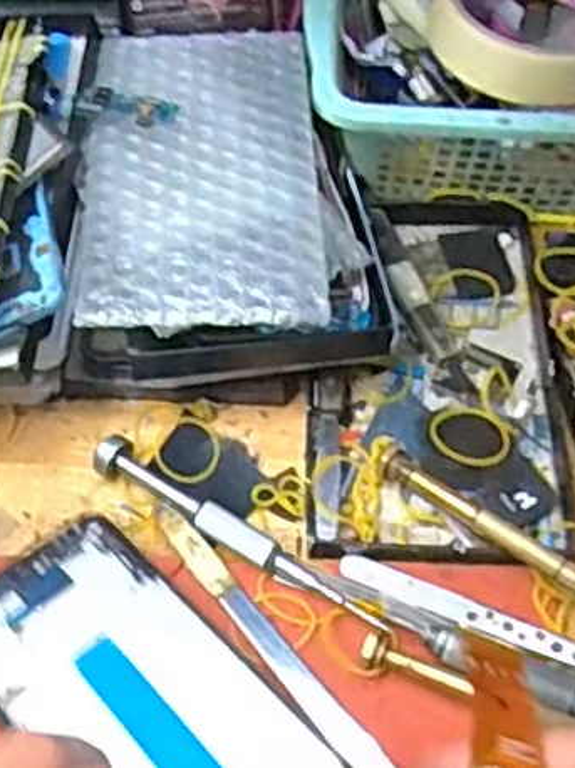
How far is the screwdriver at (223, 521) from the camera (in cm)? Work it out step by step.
Edge pixels: (99, 442), (385, 631)
Real span across the line of sight ~ 12.6 cm
Span in the image = sqrt((385 - 99)**2 + (631 - 442)**2) = 343 px
Focal length ~ 980 px
Distance from the camera = focal length * real span / span in the image = 980 * 12.6 / 343 = 36.0 cm
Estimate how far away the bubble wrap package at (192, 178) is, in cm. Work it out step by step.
Edge pixels: (202, 34), (202, 326)
Real span across the line of sight ~ 12.0 cm
Span in the image = 326 - 34 = 292 px
Distance from the camera = focal length * real span / span in the image = 980 * 12.0 / 292 = 40.3 cm
